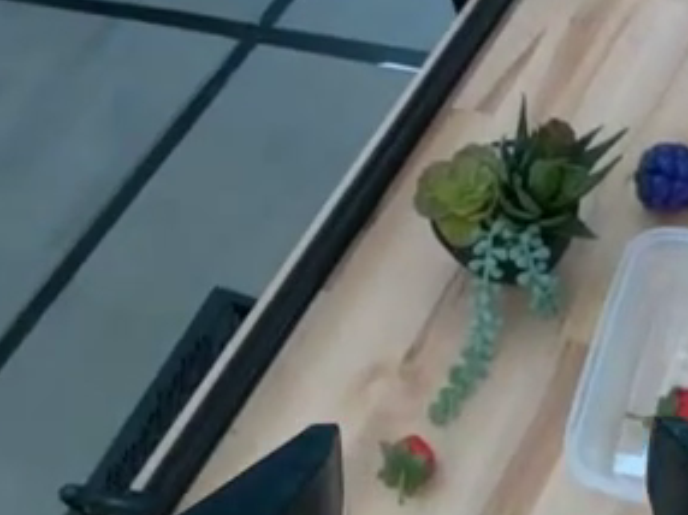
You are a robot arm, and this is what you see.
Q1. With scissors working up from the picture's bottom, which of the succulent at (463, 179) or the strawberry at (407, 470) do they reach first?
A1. The strawberry

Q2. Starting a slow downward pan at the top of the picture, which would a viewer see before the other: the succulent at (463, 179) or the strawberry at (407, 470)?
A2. The succulent

